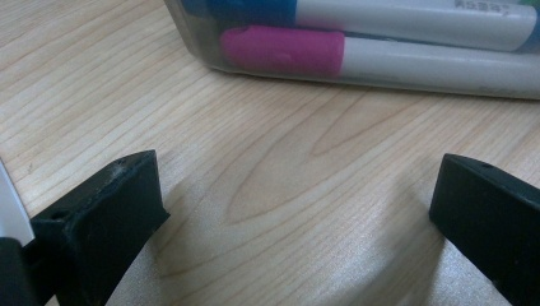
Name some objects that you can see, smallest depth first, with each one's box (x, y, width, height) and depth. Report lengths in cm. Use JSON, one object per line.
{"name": "blue marker", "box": [182, 0, 358, 51], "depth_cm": 9.3}
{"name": "clear plastic case", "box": [166, 0, 374, 99], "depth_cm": 10.1}
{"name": "purple marker", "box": [220, 26, 320, 71], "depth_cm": 10.5}

